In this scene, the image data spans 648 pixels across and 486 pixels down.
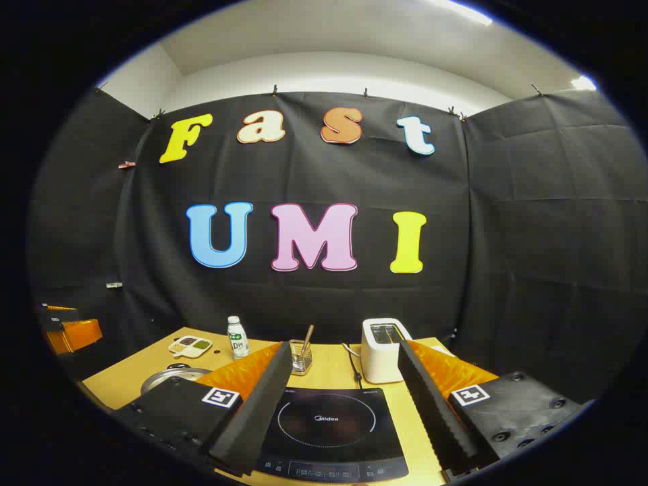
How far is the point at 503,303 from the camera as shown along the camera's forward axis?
2.330ft

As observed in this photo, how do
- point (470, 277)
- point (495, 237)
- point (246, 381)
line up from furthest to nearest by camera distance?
point (470, 277) → point (495, 237) → point (246, 381)

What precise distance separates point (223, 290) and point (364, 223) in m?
0.740

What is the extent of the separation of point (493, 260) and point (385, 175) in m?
0.717

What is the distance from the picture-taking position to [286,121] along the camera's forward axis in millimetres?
950

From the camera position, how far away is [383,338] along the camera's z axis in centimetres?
54.3

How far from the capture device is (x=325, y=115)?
3.177 ft

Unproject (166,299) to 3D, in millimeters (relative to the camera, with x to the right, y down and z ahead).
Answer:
(-807, 309, 852)

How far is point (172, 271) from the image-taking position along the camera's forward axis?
2.859 ft

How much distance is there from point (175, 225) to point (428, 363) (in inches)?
44.94

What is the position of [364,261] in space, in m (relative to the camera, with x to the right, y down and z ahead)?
(0.176, 0.092, 0.940)

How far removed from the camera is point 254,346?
0.754 meters

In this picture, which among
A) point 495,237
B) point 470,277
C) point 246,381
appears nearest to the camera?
point 246,381

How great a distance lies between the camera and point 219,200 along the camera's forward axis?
0.932 m

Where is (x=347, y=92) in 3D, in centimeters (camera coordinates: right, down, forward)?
(11.2, -102.0, 100.1)

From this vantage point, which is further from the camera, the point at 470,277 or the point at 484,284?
the point at 470,277

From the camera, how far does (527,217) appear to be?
648 mm

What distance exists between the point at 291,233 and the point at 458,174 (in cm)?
96.0

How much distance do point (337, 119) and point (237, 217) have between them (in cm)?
74.8

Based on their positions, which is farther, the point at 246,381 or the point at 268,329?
the point at 268,329

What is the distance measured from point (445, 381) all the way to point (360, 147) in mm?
1090

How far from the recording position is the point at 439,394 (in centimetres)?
6.2

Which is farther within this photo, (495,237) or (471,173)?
(471,173)
